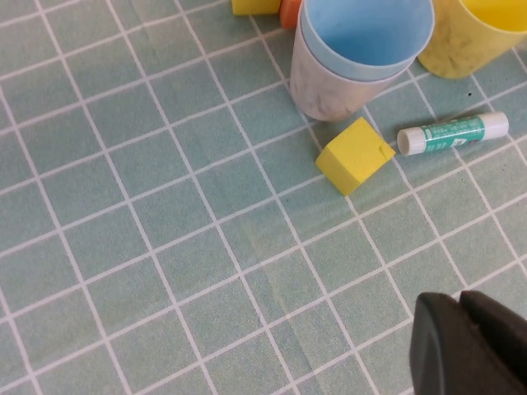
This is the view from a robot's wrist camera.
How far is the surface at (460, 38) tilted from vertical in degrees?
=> 6
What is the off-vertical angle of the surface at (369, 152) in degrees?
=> 88
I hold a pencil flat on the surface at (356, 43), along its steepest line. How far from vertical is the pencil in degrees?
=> 7
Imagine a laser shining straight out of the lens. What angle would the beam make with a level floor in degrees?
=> 73
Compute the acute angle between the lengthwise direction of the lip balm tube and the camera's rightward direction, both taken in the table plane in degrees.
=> 14
